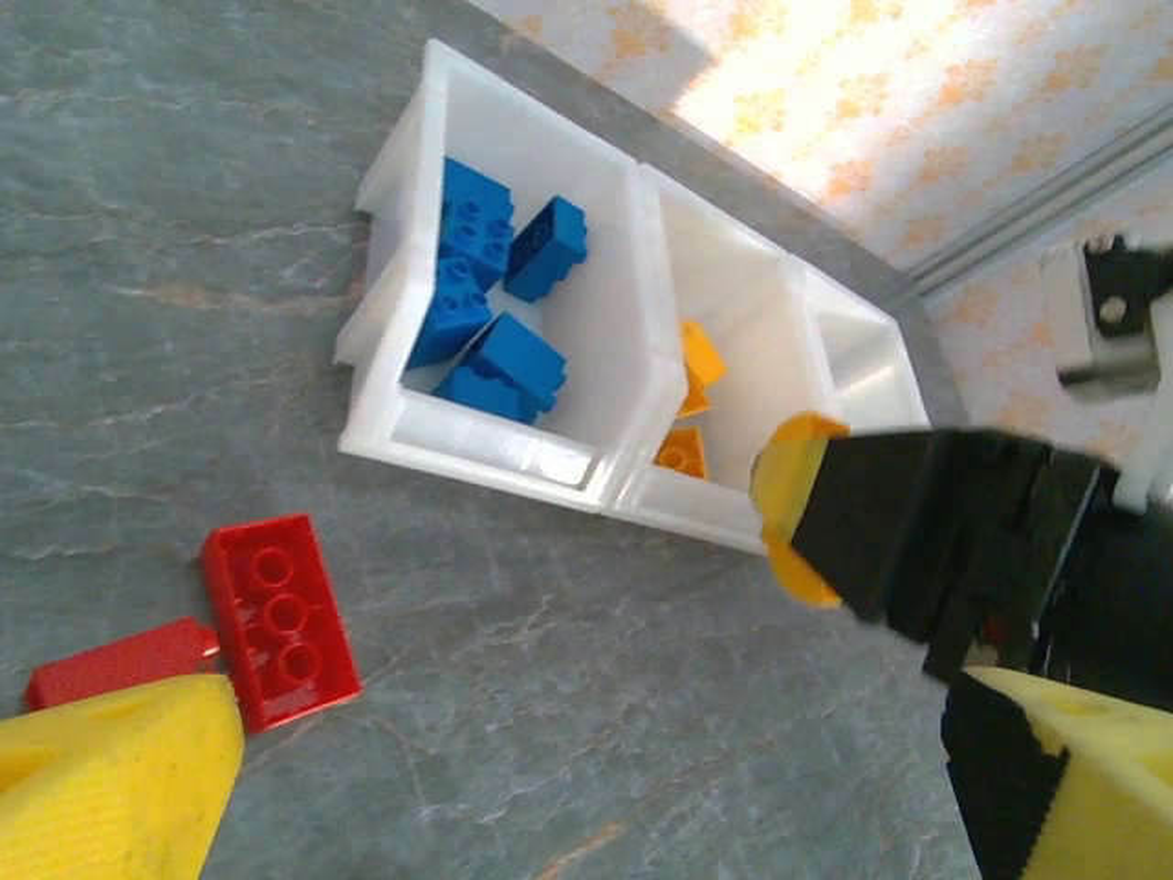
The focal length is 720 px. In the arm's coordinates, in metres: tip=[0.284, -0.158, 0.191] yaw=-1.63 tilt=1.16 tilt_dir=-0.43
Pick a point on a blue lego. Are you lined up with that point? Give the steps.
Blue lego: at (547, 248)
Where the gripper would land if it went straight down: (210, 817)
Error right in the image ≈ 0.081 m
Error up in the image ≈ 0.252 m
Image right, in the arm's axes = (cos(yaw), sin(yaw)) = (cos(-1.63), sin(-1.63)) = (-0.059, -0.998)
Image up, in the arm's axes = (-sin(yaw), cos(yaw)) = (0.998, -0.059)
Move = error right × image right + error up × image up = 0.081 × (-0.059, -0.998) + 0.252 × (0.998, -0.059) = (0.247, -0.096) m
New position = tip + move = (0.284, -0.158) + (0.247, -0.096) = (0.531, -0.254) m
Distance to move = √(0.247² + (-0.096)²) = 0.265 m
Lined up (within 0.02 m)? 0.265 ≥ 0.02, so no
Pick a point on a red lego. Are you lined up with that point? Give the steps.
Red lego: at (286, 651)
Where the gripper would land if it went straight down: (210, 817)
Error right in the image ≈ 0.005 m
Error up in the image ≈ 0.045 m
Image right, in the arm's axes = (cos(yaw), sin(yaw)) = (cos(-1.63), sin(-1.63)) = (-0.059, -0.998)
Image up, in the arm's axes = (-sin(yaw), cos(yaw)) = (0.998, -0.059)
Move = error right × image right + error up × image up = 0.005 × (-0.059, -0.998) + 0.045 × (0.998, -0.059) = (0.045, -0.008) m
New position = tip + move = (0.284, -0.158) + (0.045, -0.008) = (0.329, -0.166) m
Distance to move = √(0.045² + (-0.008)²) = 0.046 m
Lined up (within 0.02 m)? 0.046 ≥ 0.02, so no
